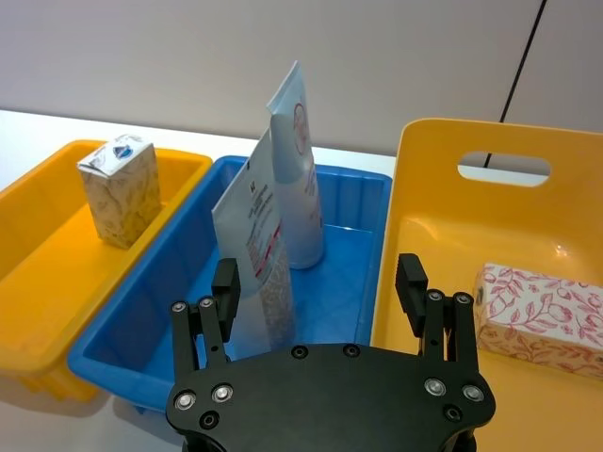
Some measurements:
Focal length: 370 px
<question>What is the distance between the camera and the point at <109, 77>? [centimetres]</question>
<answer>54.5 cm</answer>
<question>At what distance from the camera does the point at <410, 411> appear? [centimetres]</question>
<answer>9.8 cm</answer>
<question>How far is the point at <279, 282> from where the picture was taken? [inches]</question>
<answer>8.7 in</answer>
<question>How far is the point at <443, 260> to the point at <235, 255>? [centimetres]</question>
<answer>25.2 cm</answer>
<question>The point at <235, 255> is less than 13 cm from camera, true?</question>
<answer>no</answer>
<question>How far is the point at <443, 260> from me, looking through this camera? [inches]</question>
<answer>14.3 in</answer>
